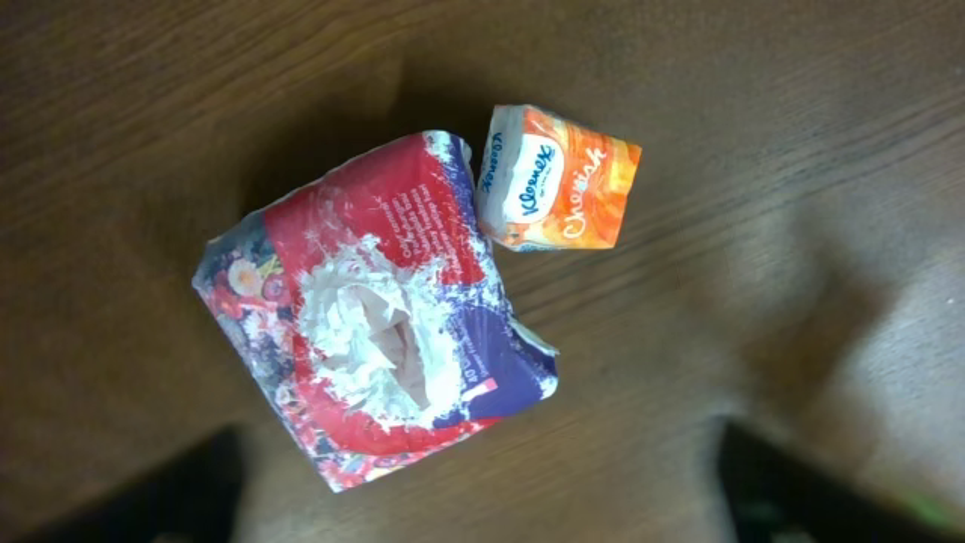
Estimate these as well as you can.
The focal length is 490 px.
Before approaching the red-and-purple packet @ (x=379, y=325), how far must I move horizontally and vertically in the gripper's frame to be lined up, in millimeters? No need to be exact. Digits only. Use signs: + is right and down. [-41, +31]
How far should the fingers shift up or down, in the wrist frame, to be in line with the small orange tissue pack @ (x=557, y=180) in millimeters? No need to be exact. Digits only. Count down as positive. -17
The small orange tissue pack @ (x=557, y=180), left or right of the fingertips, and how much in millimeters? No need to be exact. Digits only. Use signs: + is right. +31
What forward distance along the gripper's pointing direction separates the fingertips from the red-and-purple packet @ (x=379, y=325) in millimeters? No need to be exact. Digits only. 93
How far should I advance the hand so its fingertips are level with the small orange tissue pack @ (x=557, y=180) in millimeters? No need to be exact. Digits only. 129
